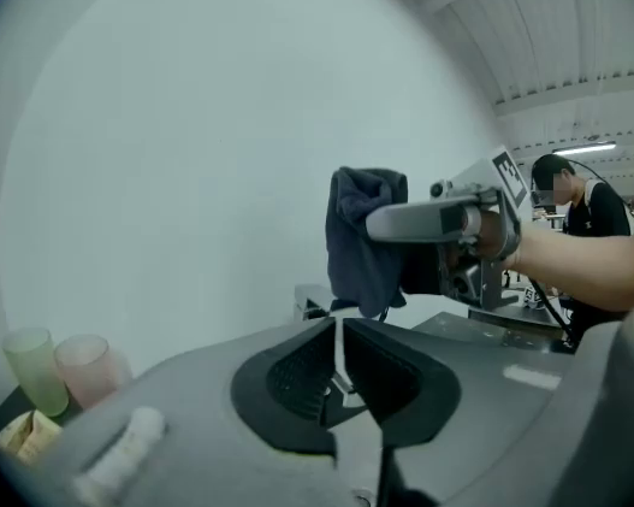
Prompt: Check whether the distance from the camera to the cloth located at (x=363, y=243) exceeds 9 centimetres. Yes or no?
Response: Yes.

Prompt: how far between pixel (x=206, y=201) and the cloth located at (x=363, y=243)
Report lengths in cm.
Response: 22

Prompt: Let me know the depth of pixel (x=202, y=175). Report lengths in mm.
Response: 219

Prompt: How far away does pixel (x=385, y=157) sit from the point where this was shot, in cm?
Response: 37

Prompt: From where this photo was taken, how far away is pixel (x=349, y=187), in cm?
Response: 13

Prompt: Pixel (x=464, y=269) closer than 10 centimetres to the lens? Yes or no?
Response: No.

